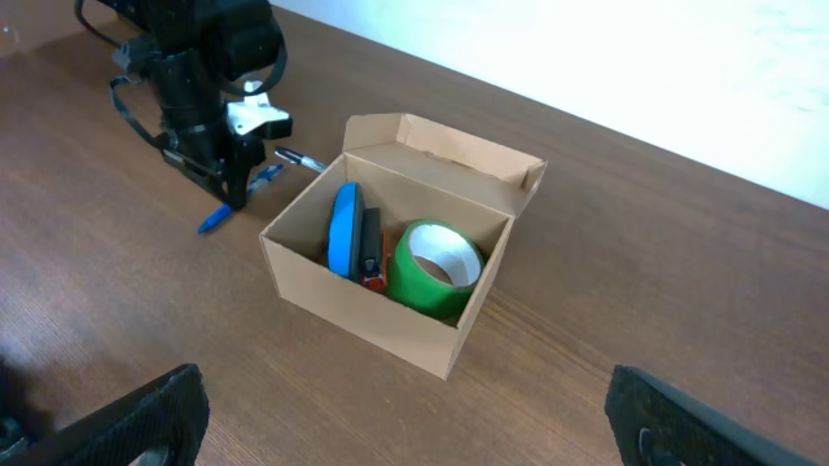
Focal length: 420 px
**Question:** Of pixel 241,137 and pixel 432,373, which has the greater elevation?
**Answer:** pixel 241,137

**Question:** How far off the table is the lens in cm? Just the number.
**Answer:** 38.6

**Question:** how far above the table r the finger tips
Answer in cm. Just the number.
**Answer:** 29.1

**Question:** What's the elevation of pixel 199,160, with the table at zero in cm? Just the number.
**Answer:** 9.6

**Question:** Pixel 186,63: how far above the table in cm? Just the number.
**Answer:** 19.9

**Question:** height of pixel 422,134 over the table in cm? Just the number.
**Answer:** 5.6

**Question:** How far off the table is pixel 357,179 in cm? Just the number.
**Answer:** 7.2

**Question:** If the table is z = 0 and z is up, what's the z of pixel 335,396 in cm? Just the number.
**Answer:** 0.0

